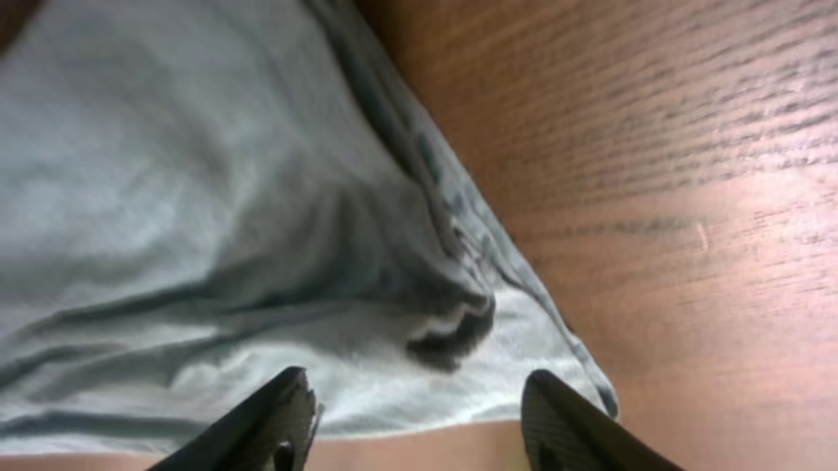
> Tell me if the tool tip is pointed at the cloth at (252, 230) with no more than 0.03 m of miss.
no
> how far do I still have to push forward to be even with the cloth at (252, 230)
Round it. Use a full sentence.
In the pointing direction, the distance still to close between the jaws and the cloth at (252, 230) is 0.05 m.
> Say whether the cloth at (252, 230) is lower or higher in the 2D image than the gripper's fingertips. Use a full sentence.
In the 2D image, the cloth at (252, 230) appears higher than the gripper's fingertips.
